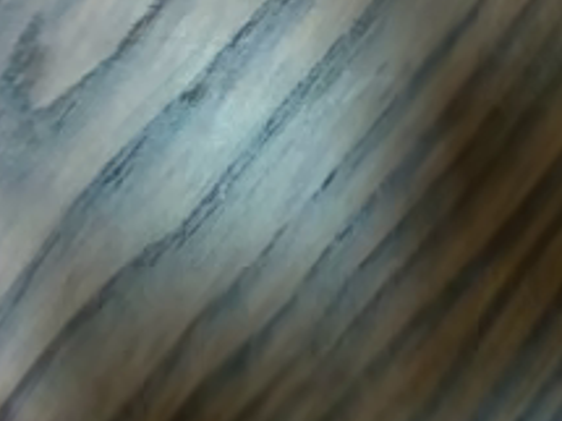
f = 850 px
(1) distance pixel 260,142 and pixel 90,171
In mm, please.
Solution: 23 mm
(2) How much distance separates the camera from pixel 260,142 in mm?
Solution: 118 mm
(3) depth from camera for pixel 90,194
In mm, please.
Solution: 123 mm
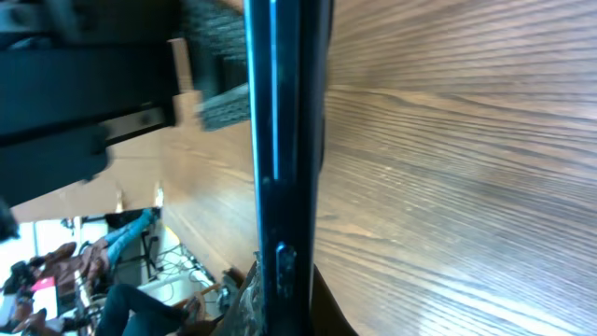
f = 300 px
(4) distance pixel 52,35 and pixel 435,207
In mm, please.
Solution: 307 mm
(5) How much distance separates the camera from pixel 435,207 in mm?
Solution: 297 mm
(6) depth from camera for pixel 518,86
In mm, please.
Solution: 241 mm
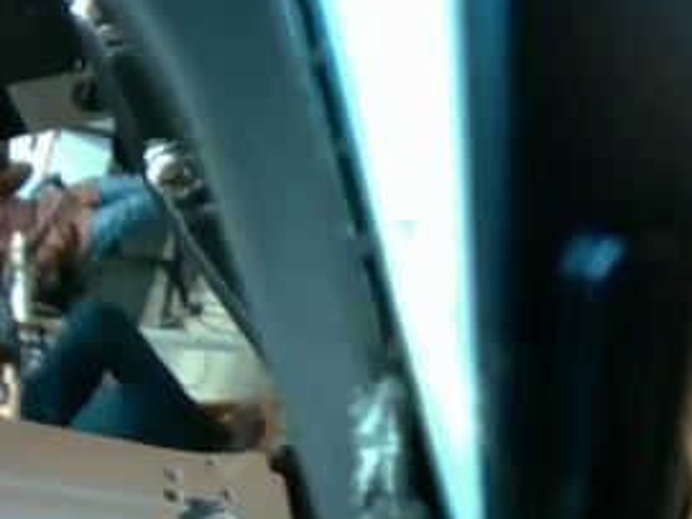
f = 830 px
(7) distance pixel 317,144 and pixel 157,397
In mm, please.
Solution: 2095 mm
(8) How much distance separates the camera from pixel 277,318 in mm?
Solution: 60 mm
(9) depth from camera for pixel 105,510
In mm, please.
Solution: 376 mm
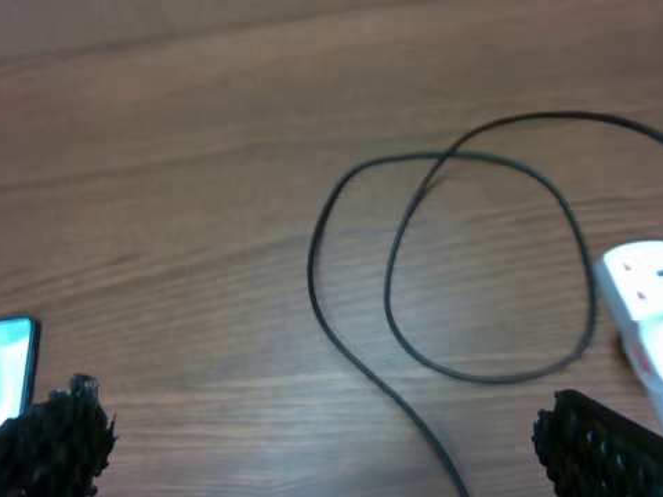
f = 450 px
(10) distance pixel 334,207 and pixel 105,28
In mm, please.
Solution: 329 mm
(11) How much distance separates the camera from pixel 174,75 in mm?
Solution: 468 mm
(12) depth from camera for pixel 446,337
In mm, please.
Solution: 349 mm
